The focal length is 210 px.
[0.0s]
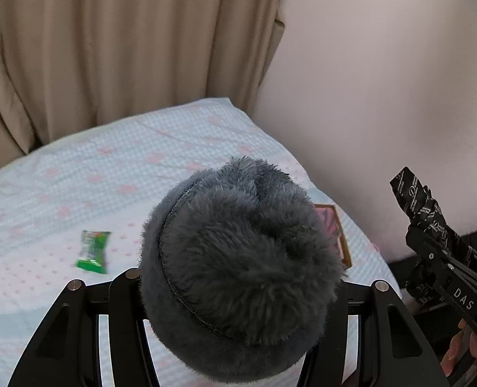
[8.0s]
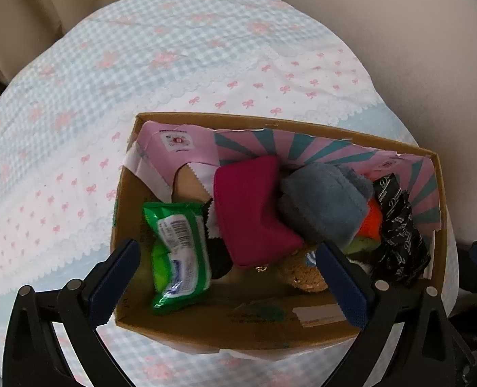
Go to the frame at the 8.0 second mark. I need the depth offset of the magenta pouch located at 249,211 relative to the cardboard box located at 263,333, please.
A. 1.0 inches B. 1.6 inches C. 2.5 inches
B.
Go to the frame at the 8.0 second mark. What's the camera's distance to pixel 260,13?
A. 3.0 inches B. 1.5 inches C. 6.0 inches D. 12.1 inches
D.
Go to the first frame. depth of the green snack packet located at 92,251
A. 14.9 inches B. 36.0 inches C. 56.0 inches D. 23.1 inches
A.
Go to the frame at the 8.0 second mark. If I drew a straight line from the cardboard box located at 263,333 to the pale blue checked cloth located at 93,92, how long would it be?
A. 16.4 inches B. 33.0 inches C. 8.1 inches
A.
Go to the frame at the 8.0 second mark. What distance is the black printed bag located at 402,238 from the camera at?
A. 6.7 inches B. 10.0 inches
A.
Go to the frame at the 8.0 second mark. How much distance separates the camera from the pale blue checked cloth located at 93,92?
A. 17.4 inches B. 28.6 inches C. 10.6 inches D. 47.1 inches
C.
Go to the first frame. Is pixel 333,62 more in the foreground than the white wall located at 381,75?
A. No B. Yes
A.
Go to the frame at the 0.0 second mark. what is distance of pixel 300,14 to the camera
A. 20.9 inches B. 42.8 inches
A.
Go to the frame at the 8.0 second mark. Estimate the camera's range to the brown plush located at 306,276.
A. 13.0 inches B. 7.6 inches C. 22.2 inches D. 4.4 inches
B.
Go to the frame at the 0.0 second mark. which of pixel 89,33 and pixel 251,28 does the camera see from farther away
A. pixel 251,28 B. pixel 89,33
A.
